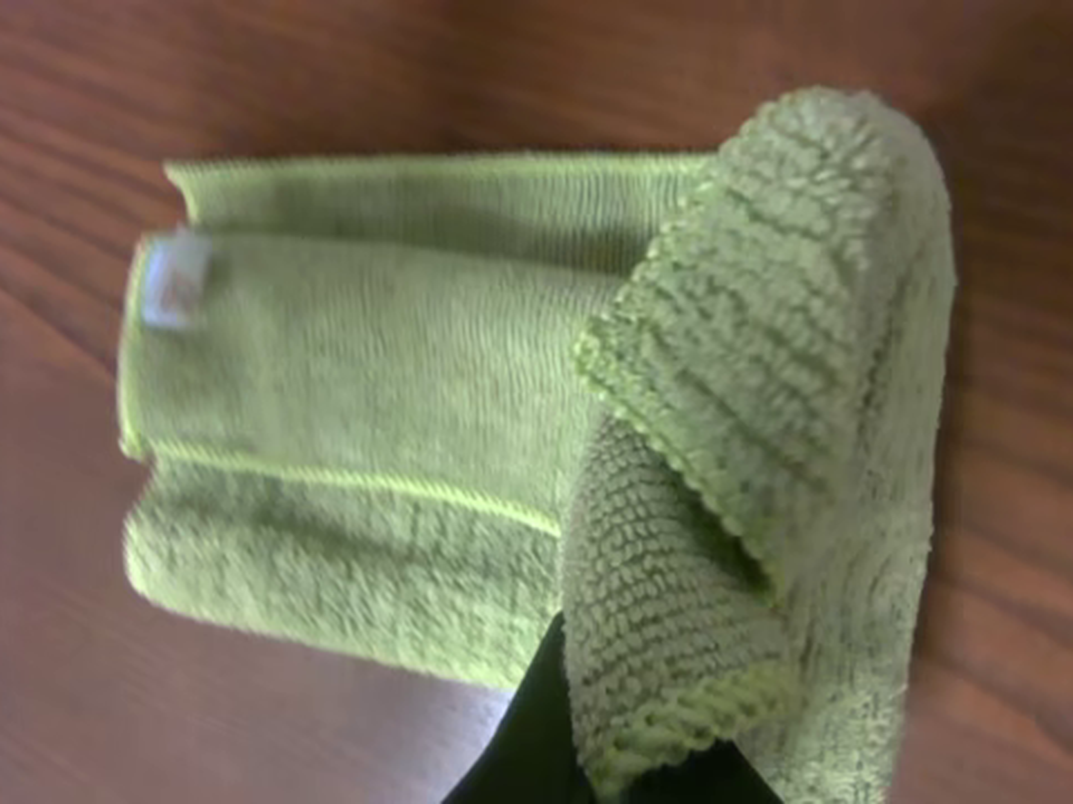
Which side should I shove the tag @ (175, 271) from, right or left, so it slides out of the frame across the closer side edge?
right

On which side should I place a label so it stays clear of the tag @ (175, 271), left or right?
right

